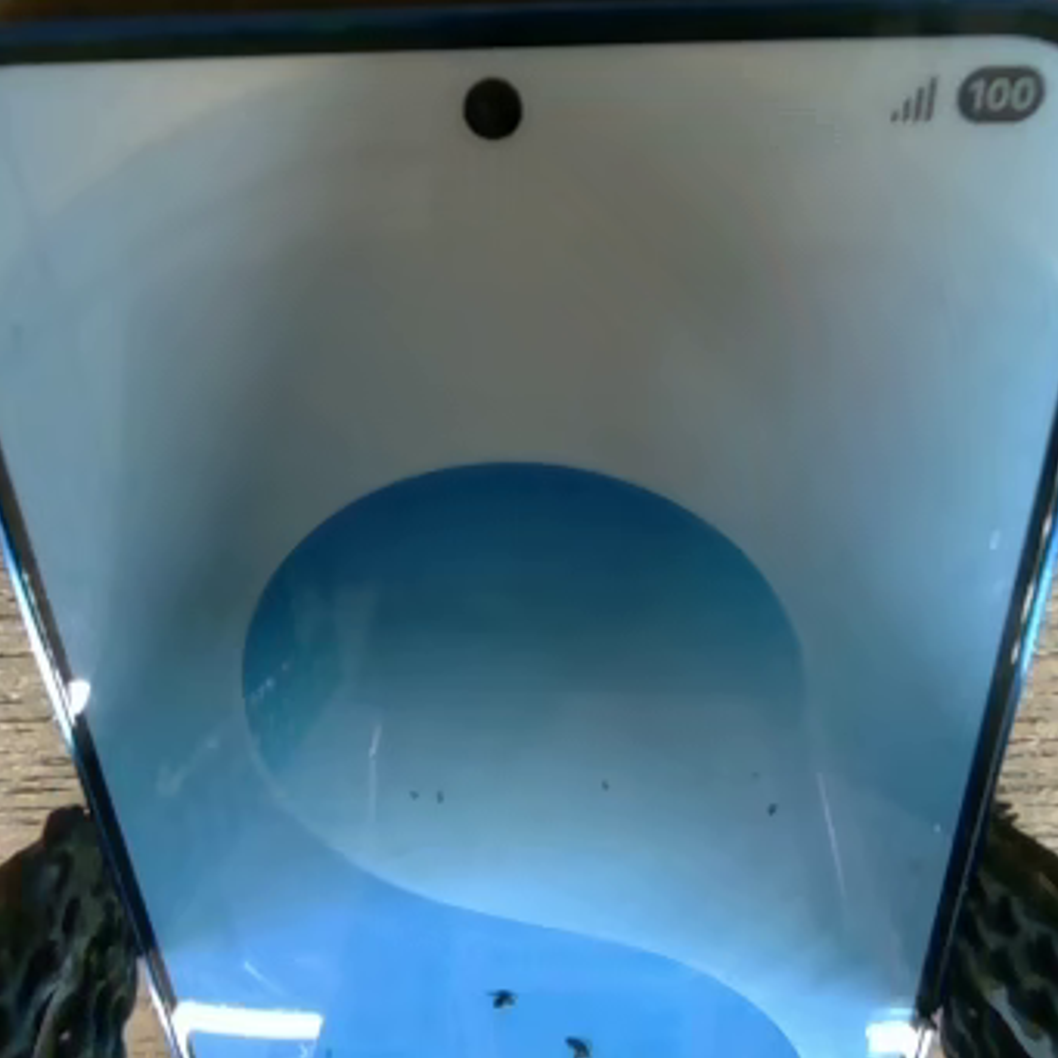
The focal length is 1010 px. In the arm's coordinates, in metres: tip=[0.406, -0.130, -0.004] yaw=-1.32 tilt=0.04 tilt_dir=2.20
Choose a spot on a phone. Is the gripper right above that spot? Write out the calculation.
Phone: pixel (525, 336)
Spot straight below the gripper: (534, 870)
Offset right in the image ~ 0.000 m
Offset up in the image ~ 0.054 m
Image right, in the arm's axes = (cos(yaw), sin(yaw)) = (cos(-1.32), sin(-1.32)) = (0.248, -0.969)
Image up, in the arm's axes = (-sin(yaw), cos(yaw)) = (0.969, 0.248)
Move = offset right * image right + offset up * image up = 0.000 * (0.248, -0.969) + 0.054 * (0.969, 0.248) = (0.052, 0.013) m
Target = tip + move = (0.406, -0.130) + (0.052, 0.013) = (0.458, -0.117) m
Distance to move = sqrt(0.052**2 + 0.013**2) = 0.054 m
Lined up (within 0.02 m)? 0.054 >= 0.02, so no
